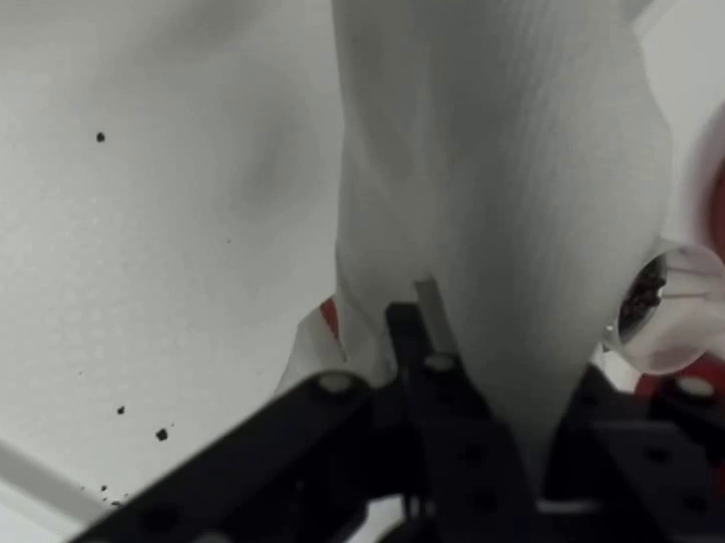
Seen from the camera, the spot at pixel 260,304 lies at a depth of 44 cm.
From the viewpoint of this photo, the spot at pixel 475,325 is 14 cm away.
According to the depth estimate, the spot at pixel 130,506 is 9 cm from the camera.
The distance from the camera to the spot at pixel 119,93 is 37 cm.
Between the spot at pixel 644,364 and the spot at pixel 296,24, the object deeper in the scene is the spot at pixel 644,364.
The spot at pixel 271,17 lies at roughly 39 cm from the camera.
